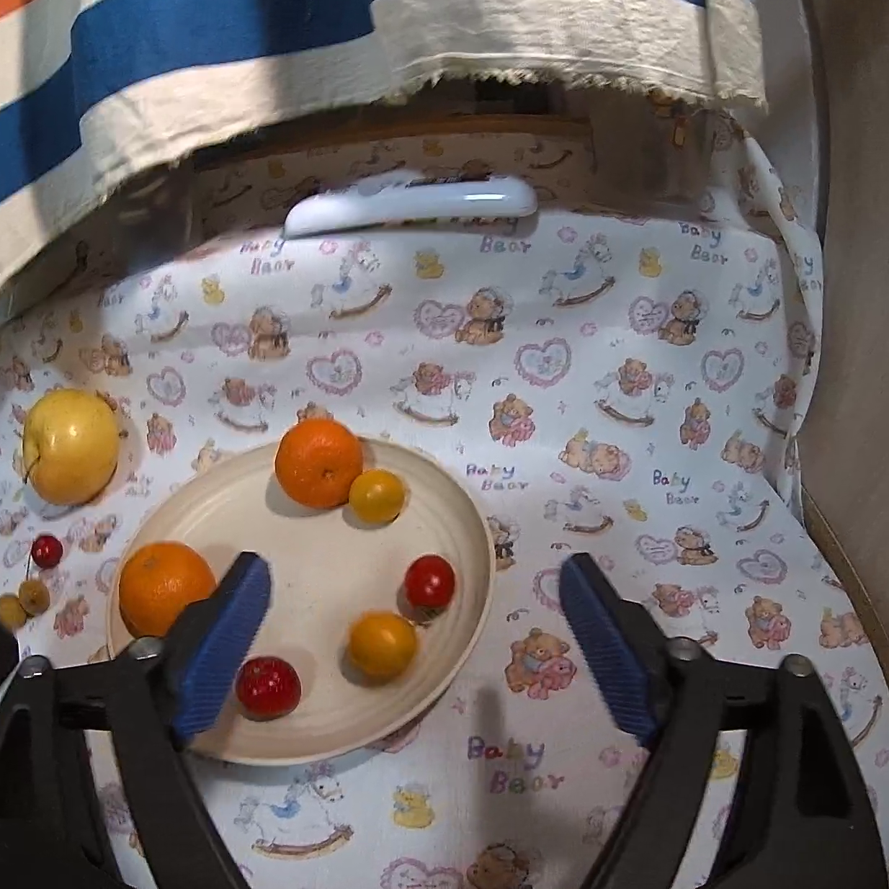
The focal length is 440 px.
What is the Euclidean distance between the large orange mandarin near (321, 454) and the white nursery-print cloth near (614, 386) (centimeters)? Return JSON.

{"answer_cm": 18.5}

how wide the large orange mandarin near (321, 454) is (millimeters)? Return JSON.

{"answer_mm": 45}

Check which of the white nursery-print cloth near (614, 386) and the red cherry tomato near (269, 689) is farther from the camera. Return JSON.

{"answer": "white nursery-print cloth"}

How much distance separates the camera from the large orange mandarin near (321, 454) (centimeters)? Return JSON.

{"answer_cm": 23.1}

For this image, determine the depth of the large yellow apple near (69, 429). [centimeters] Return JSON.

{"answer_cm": 24.6}

